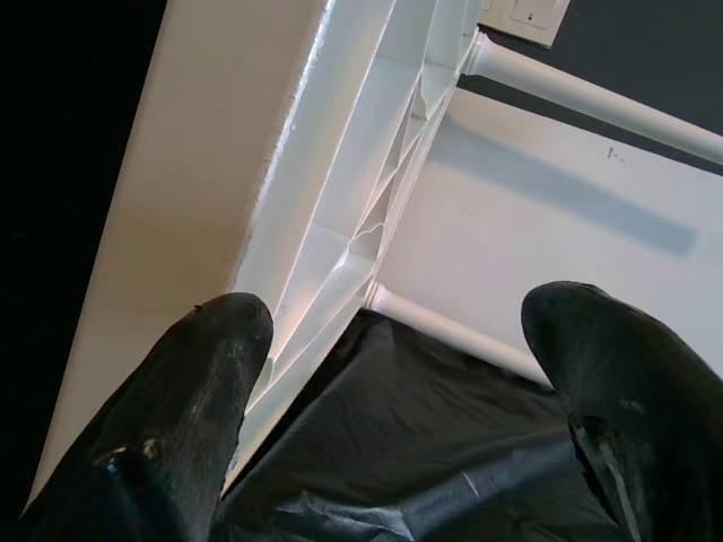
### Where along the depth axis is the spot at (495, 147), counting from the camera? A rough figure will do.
22 in

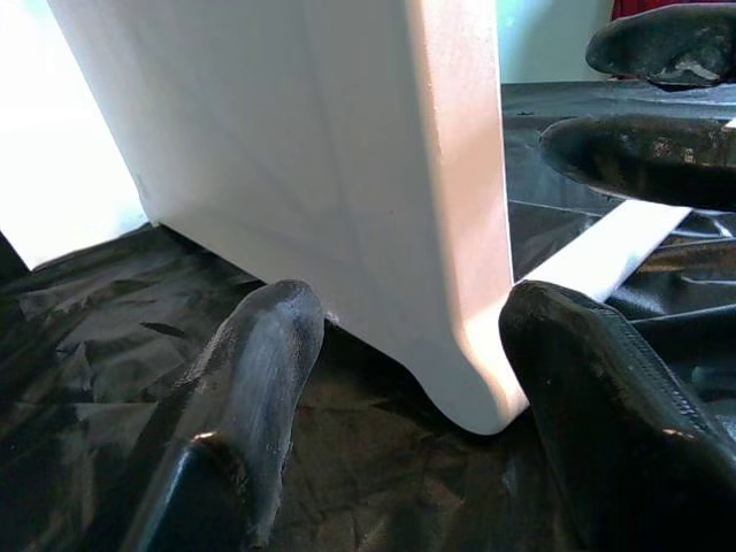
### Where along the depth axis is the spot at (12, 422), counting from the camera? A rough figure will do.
11 in

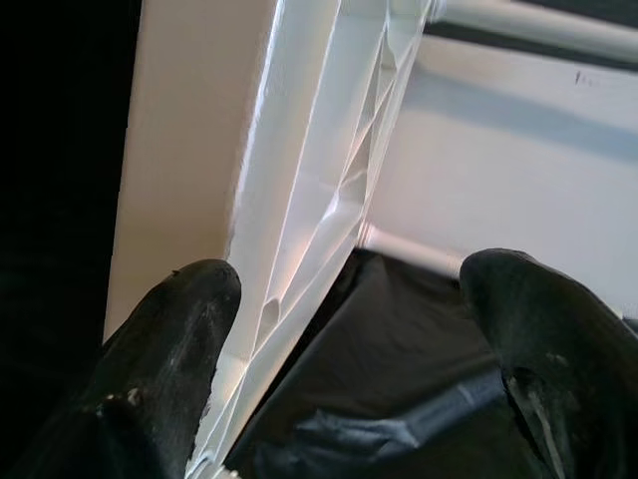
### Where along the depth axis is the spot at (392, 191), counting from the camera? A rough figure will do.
23 in

